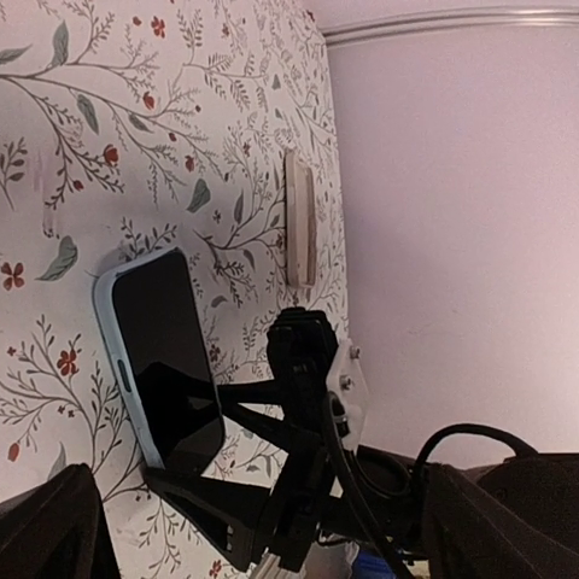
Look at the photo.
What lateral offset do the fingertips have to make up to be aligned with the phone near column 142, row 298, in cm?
left: 6 centimetres

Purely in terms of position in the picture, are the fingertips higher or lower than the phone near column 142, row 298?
lower

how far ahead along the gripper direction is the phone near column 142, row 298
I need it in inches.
5 inches

